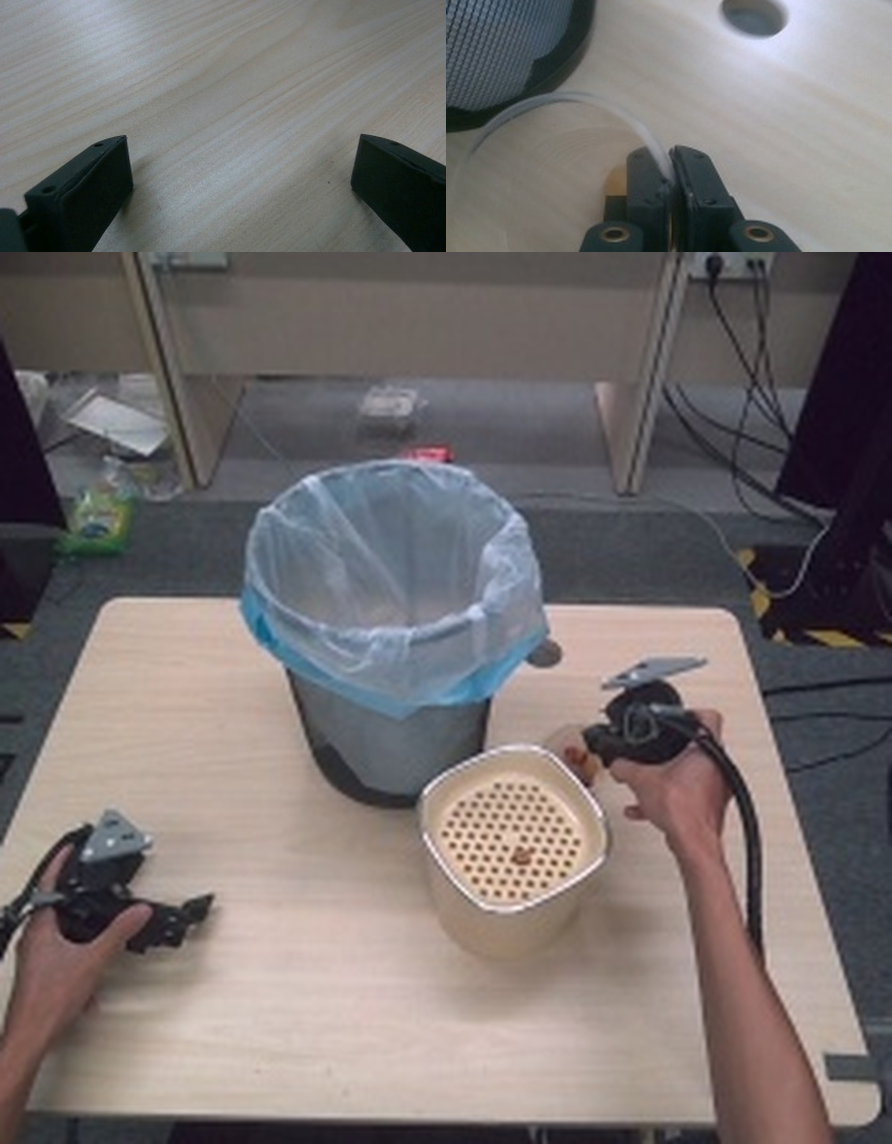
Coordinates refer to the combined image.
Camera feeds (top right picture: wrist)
<question>please estimate depth for pixel [619, 226]
Reply in plain English.</question>
<answer>The camera sees pixel [619, 226] at a depth of 2.8 in.</answer>
<question>please estimate depth for pixel [891, 24]
Reply in plain English.</question>
<answer>The camera sees pixel [891, 24] at a depth of 11.6 in.</answer>
<question>please estimate depth for pixel [460, 50]
Reply in plain English.</question>
<answer>The camera sees pixel [460, 50] at a depth of 6.2 in.</answer>
<question>please estimate depth for pixel [637, 229]
Reply in plain English.</question>
<answer>The camera sees pixel [637, 229] at a depth of 2.8 in.</answer>
<question>please estimate depth for pixel [763, 32]
Reply in plain English.</question>
<answer>The camera sees pixel [763, 32] at a depth of 10.8 in.</answer>
<question>please estimate depth for pixel [718, 125]
Reply in plain English.</question>
<answer>The camera sees pixel [718, 125] at a depth of 9.0 in.</answer>
<question>Tell me if pixel [712, 249] is beyond 6 in from the camera.</question>
<answer>No</answer>
